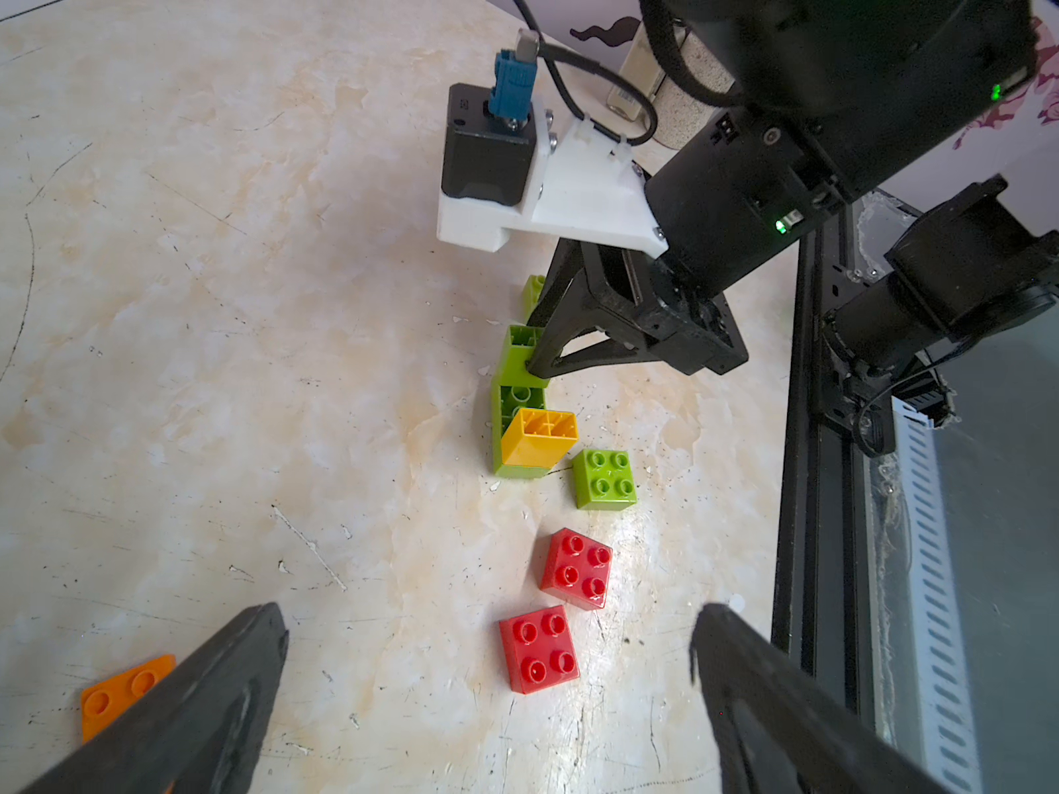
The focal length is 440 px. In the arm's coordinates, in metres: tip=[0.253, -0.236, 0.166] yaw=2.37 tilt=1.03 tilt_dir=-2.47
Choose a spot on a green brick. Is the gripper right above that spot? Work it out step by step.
Green brick: at (601, 467)
Spot straight below the gripper: (416, 651)
Error right in the image ~ 0.106 m
Error up in the image ~ 0.093 m
Image right, in the arm's axes = (cos(yaw), sin(yaw)) = (cos(2.37), sin(2.37)) = (-0.717, 0.697)
Image up, in the arm's axes = (-sin(yaw), cos(yaw)) = (-0.697, -0.717)
Move = error right * image right + error up * image up = 0.106 * (-0.717, 0.697) + 0.093 * (-0.697, -0.717) = (-0.141, 0.007) m
Target = tip + move = (0.253, -0.236) + (-0.141, 0.007) = (0.112, -0.229) m
Distance to move = sqrt((-0.141)**2 + 0.007**2) = 0.141 m
Lined up (within 0.02 m)? 0.141 >= 0.02, so no
